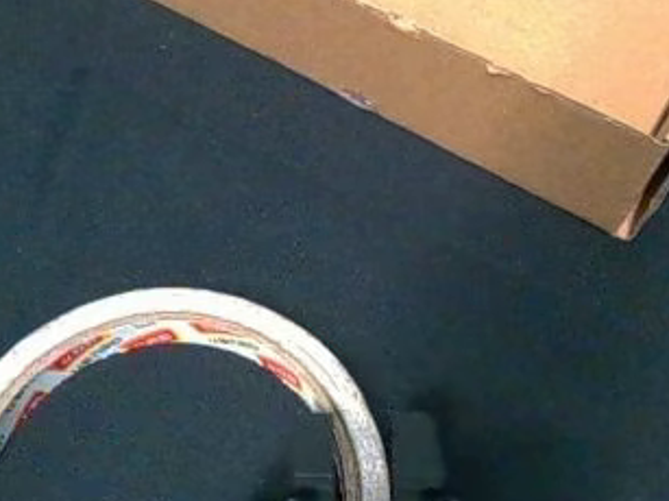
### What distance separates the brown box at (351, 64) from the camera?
Approximately 22.4 cm.

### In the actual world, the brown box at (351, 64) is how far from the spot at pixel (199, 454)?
Approximately 10.5 cm.

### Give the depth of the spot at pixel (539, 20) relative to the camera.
Approximately 25.4 cm.

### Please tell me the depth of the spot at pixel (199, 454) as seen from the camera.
Approximately 18.8 cm.

